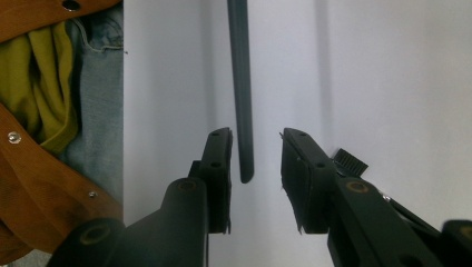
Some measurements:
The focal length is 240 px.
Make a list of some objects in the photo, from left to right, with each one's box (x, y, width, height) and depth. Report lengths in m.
- brown suede jacket: [0, 0, 122, 265], 0.231 m
- olive green shirt: [0, 22, 78, 133], 0.223 m
- blue denim jeans: [60, 3, 64, 199], 0.246 m
- black brush: [333, 148, 35, 30], 0.170 m

